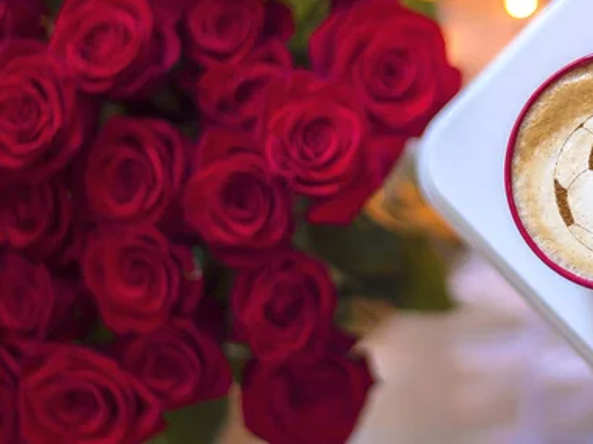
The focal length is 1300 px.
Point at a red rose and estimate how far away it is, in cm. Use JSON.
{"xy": [324, 145], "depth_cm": 51.6}
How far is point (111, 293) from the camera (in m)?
0.54
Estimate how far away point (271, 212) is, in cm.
53.1
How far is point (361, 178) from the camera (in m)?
0.53
